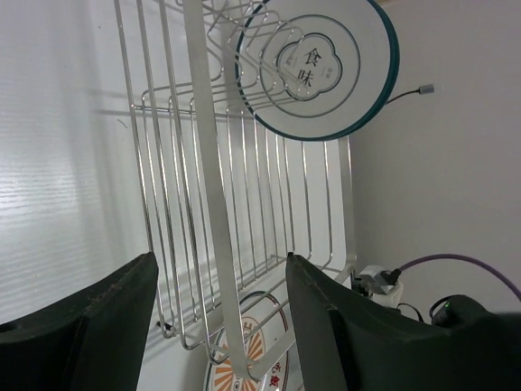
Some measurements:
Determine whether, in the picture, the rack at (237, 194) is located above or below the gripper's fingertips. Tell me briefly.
The rack at (237, 194) appears above the gripper's fingertips in the picture.
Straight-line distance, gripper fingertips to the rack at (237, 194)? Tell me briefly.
Distance from the fingertips to the rack: 29.8 centimeters.
